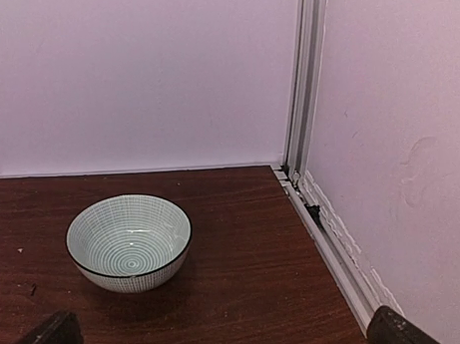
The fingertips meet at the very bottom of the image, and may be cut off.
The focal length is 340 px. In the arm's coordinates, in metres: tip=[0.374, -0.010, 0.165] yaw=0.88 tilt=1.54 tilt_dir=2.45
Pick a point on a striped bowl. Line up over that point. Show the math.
Striped bowl: pixel (129, 239)
Spot straight below the gripper: below the image
Error right in the image ≈ -0.087 m
Error up in the image ≈ 0.187 m
Image right, in the arm's axes = (cos(yaw), sin(yaw)) = (cos(0.88), sin(0.88)) = (0.637, 0.771)
Image up, in the arm's axes = (-sin(yaw), cos(yaw)) = (-0.771, 0.637)
Move = error right * image right + error up * image up = -0.087 * (0.637, 0.771) + 0.187 * (-0.771, 0.637) = (-0.200, 0.052) m
Goal = tip + move = (0.374, -0.010) + (-0.200, 0.052) = (0.174, 0.042) m
Distance to move = sqrt((-0.200)^2 + 0.052^2) = 0.207 m
Already lined up (within 0.02 m)? 0.207 >= 0.02, so no
